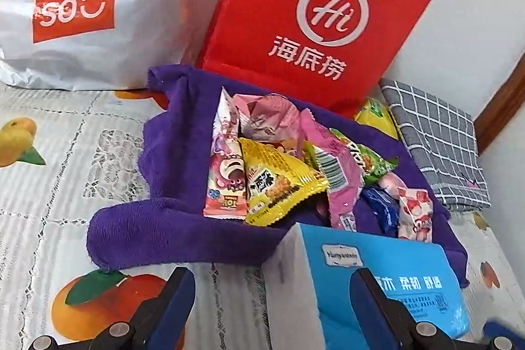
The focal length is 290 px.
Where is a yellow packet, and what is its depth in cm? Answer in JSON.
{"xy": [278, 181], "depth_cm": 19.7}
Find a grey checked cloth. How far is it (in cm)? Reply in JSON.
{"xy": [438, 135], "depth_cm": 47.6}
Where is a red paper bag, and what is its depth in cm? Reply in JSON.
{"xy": [319, 3], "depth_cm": 25.1}
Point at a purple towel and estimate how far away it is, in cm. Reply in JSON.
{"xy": [167, 227], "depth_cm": 15.3}
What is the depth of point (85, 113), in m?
0.222
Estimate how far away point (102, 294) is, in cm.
14.0
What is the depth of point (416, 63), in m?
0.458
